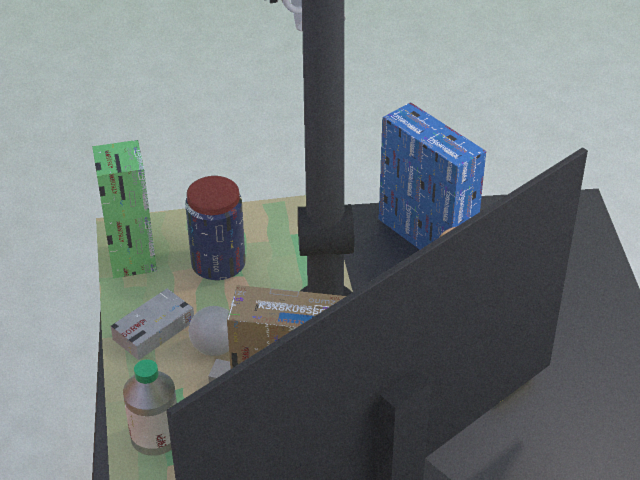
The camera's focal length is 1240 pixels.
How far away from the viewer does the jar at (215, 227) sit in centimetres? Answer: 182 centimetres
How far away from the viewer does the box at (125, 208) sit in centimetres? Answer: 181 centimetres
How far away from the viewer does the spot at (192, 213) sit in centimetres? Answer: 182 centimetres
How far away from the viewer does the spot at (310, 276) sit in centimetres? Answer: 176 centimetres
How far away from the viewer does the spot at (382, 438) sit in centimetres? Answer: 140 centimetres
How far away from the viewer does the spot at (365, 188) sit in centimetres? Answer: 353 centimetres
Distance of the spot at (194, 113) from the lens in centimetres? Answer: 380 centimetres
